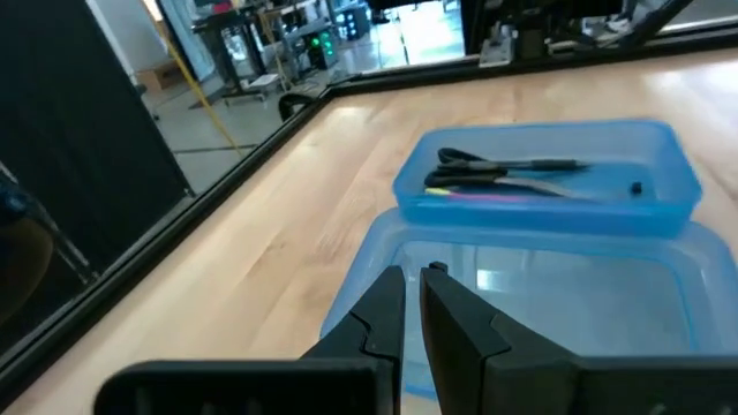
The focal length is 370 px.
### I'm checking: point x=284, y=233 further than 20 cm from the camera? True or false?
True.

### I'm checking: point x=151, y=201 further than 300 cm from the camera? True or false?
False.

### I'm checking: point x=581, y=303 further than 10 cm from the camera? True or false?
True.

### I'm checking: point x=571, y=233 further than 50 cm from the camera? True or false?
False.

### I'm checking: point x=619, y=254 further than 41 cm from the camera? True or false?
False.

